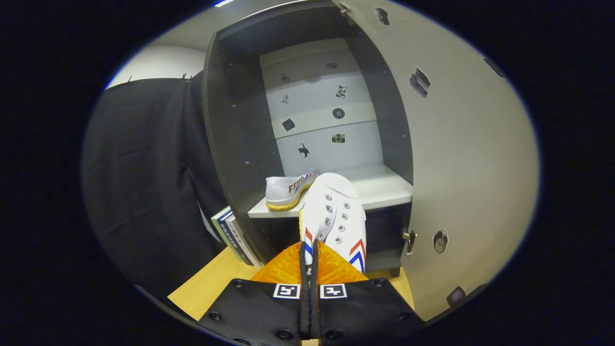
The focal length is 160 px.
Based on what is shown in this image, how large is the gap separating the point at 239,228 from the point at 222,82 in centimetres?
45.7

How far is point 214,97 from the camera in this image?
0.232 metres

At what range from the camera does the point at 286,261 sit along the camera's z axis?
10.3cm

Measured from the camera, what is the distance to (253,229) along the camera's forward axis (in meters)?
0.305

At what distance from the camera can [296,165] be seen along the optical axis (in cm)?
53.7

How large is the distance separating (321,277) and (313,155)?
46.2cm

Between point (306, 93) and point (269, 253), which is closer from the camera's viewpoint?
point (269, 253)

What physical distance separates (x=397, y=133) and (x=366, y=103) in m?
0.211

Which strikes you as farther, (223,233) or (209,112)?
(223,233)

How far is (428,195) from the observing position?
7.15 inches

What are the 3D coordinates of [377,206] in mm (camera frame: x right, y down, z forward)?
(112, 54, 249)

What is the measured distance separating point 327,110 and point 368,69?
20.7cm

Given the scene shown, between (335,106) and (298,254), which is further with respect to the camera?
(335,106)

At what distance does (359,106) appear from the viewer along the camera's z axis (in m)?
0.438

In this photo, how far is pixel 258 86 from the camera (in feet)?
1.390

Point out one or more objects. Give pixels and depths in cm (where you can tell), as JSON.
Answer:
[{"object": "latch", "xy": [409, 239], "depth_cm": 24.6}, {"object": "white shoe", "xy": [336, 211]}, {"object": "dark shoe cabinet", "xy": [235, 144], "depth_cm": 30.2}, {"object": "wooden tabletop", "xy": [211, 283]}]

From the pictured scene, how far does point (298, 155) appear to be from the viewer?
1.720 feet

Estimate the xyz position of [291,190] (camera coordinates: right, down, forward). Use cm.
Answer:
(-3.5, 2.3, 27.4)
